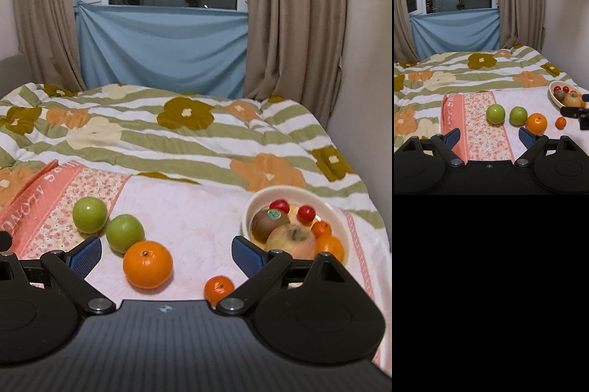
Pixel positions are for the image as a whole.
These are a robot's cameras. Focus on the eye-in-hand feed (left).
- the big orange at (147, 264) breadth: 60 mm
